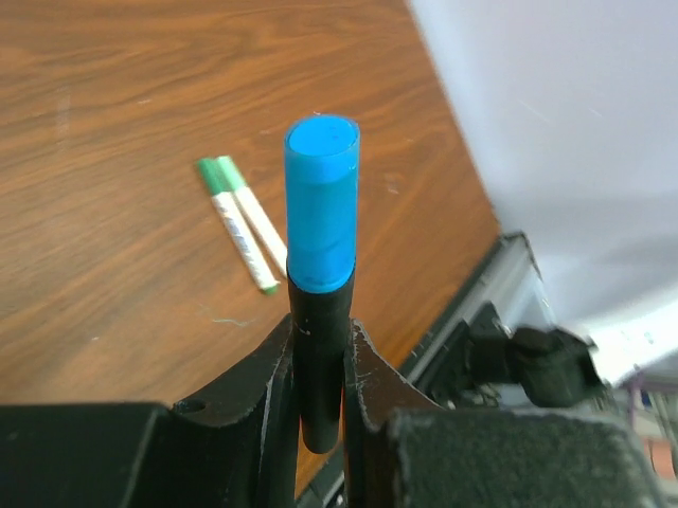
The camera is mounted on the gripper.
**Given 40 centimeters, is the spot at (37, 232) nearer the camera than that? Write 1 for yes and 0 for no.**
1

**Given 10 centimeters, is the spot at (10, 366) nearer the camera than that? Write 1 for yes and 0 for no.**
0

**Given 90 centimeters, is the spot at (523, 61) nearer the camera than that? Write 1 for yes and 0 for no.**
1

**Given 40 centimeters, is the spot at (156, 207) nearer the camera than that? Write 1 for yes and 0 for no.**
1

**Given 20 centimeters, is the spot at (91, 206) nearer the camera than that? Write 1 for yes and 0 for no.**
0

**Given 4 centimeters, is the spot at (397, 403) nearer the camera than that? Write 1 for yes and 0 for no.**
0

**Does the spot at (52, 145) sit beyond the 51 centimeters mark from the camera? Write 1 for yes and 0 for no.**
0

